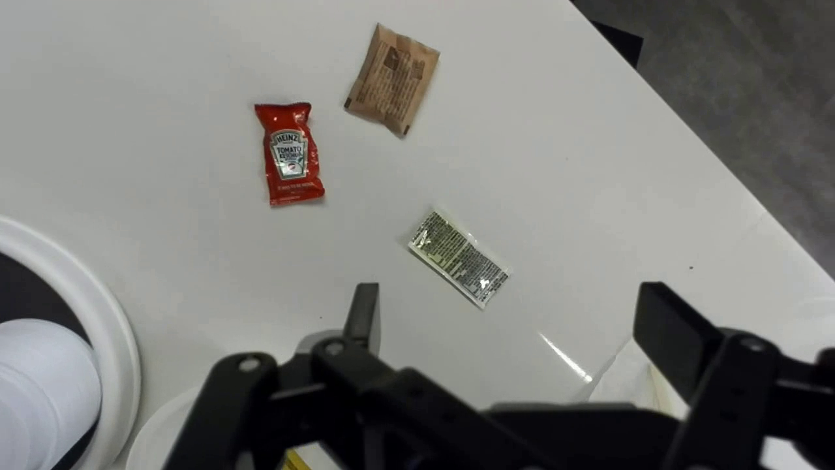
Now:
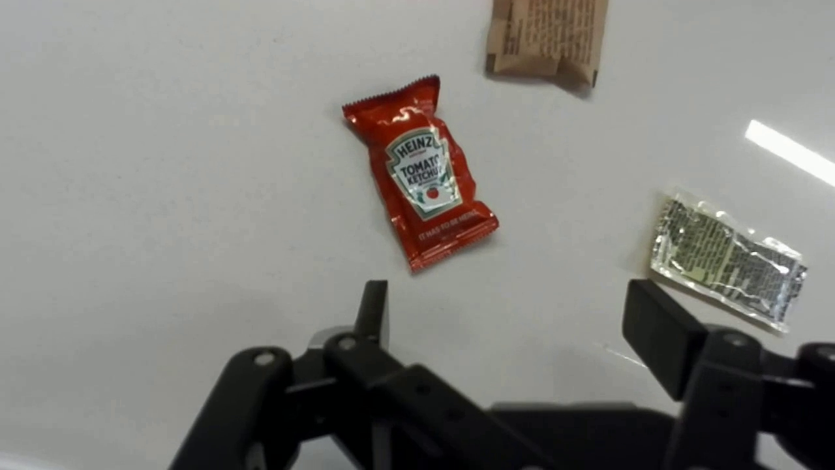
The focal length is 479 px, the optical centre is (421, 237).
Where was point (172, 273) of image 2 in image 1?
[141, 166]
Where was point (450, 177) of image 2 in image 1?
[304, 161]
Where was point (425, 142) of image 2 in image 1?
[293, 138]
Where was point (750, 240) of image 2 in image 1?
[475, 249]
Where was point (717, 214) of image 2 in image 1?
[460, 229]
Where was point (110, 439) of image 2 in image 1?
[89, 240]
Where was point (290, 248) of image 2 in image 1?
[207, 172]
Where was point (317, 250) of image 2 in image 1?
[221, 177]
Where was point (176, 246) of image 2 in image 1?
[146, 152]
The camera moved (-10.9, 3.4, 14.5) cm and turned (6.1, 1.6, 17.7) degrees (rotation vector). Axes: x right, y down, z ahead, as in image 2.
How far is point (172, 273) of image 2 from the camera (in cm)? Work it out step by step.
Same point in image 1: (141, 166)
Lens distortion: small
With the camera's turn undone = (141, 166) rotated by (-6.1, -1.6, -17.7) degrees = (122, 308)
Parallax in x = 122 - 172 = -50 px
Pixels from centre = 122 - 421 = -299 px
Depth = (focal length * move right - pixels from centre * move ahead) / parallax = (479 * (-10.9) - (-299) * 14.5) / (-50) = (-5221.1 - (-4335.5)) / (-50) = -885.6 / (-50) = 17.7 cm
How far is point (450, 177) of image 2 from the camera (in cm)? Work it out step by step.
Same point in image 1: (304, 161)
Lens distortion: small
With the camera's turn undone = (304, 161) rotated by (-6.1, -1.6, -17.7) degrees = (281, 252)
Parallax in x = 281 - 450 = -169 px
Pixels from centre = 281 - 421 = -140 px
Depth = (focal length * move right - pixels from centre * move ahead) / parallax = (479 * (-10.9) - (-140) * 14.5) / (-169) = (-5221.1 - (-2030)) / (-169) = -3191.1 / (-169) = 18.9 cm
